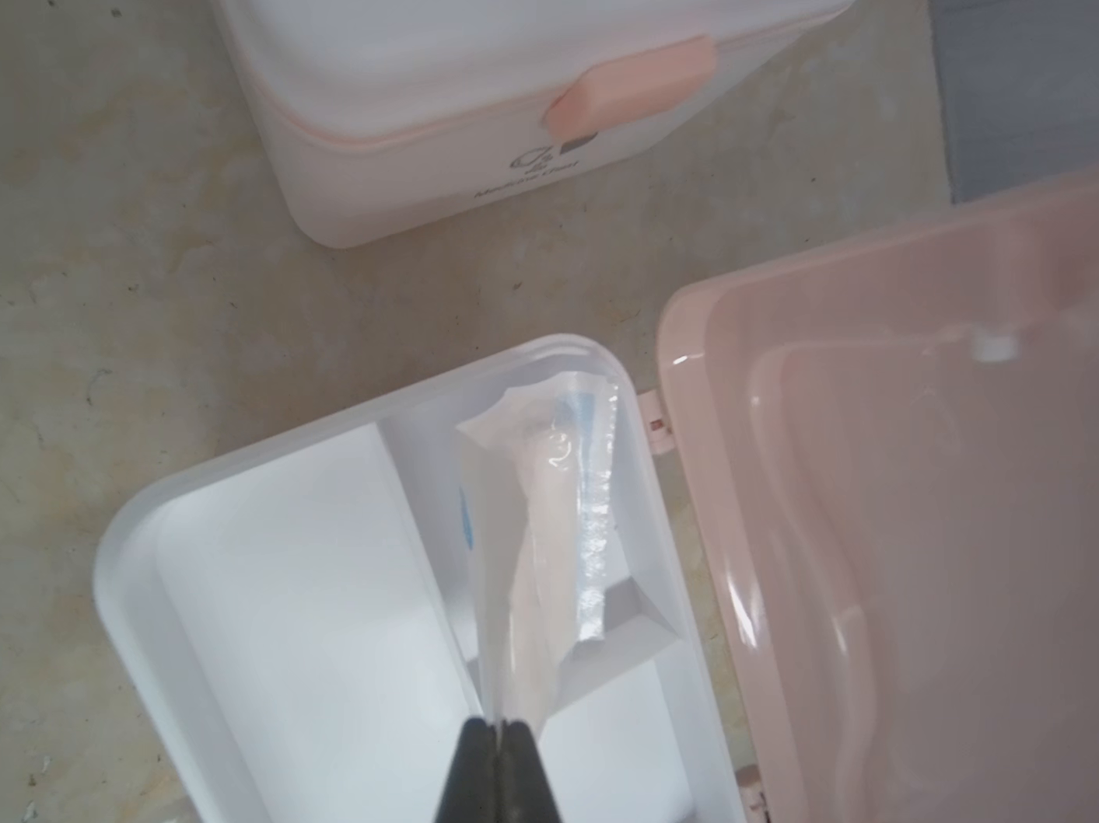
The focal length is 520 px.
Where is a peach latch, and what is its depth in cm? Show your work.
Location: (641, 85)
Edge pixels: (546, 114), (715, 61)
Apparent span = sqrt((715 - 546)^2 + (114 - 61)^2) = 177 px
Physical span ≈ 5.0 cm
Distance = focal length * physical span / apparent span = 520 * 5.0 / 177 = 14.7 cm
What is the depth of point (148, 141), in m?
0.23
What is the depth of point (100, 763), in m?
0.24
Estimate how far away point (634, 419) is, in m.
0.16
